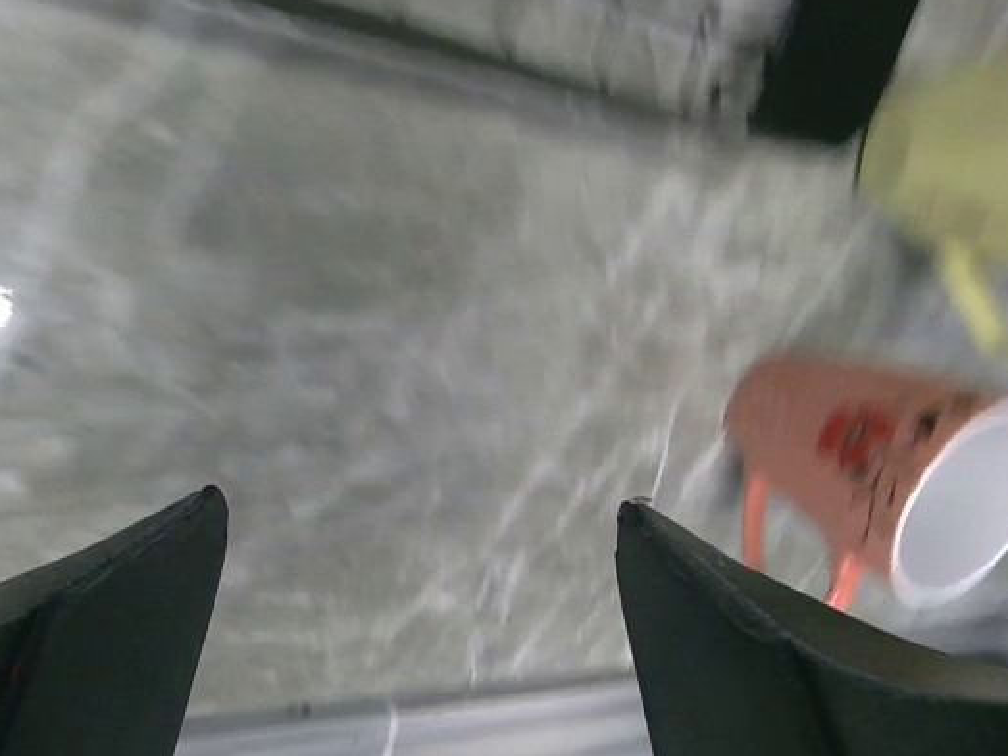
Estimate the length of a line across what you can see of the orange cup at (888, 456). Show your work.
Real size ~ 7.6 cm
Opposite edges: (869, 569), (903, 371)
Apparent size = sqrt((903 - 869)**2 + (569 - 371)**2) = 201 px
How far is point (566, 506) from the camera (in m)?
0.33
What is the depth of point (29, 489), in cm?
24.0
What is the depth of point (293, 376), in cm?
26.0
